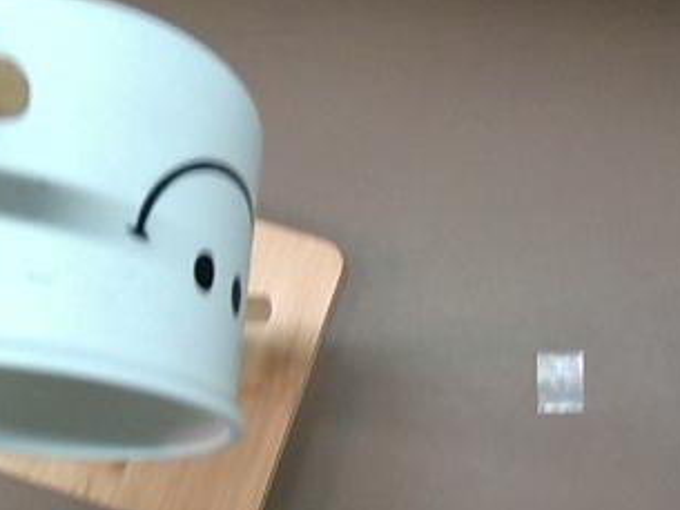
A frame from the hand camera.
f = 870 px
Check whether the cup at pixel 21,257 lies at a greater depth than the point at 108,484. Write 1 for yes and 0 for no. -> 0
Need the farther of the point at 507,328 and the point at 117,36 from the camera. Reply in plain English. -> It would be the point at 507,328.
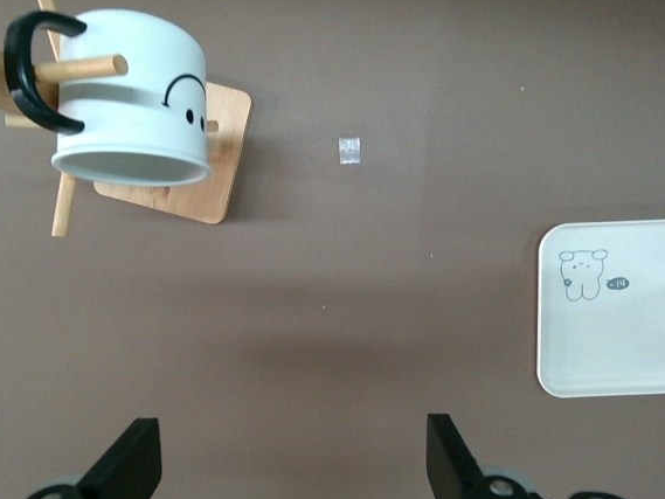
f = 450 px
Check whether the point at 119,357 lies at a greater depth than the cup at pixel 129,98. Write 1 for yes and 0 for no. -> 1
